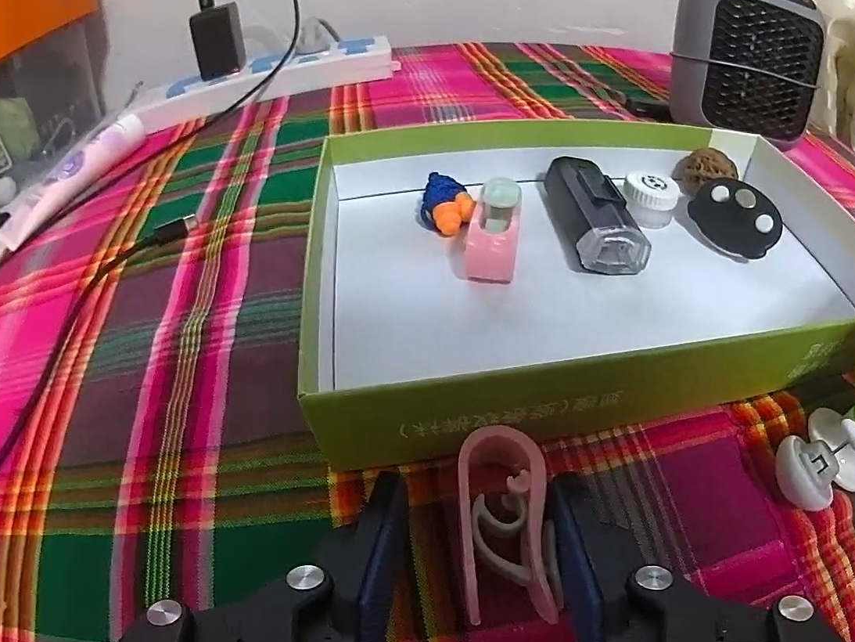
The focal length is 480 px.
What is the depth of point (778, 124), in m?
0.26
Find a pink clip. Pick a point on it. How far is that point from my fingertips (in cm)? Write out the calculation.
Where the fingertips would meet: at (476, 488), depth ≈ 13.1 cm
Pink clip: at (497, 444), depth ≈ 12.3 cm
Ahead = object depth − fingertip depth = 12.3 − 13.1 = -0.8 cm
Right of the fingertips ≈ 0.5 cm
Down from the fingertips ≈ -1.4 cm
Straight-line distance = √(ahead² + right² + down²) = √((-0.8)² + 0.5² + (-1.4)²) = 1.7 cm
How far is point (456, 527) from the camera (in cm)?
12.2
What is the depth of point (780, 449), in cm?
12.5
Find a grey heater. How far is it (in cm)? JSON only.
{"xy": [749, 37], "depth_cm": 22.1}
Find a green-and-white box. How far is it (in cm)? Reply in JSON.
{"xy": [414, 355], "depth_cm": 15.7}
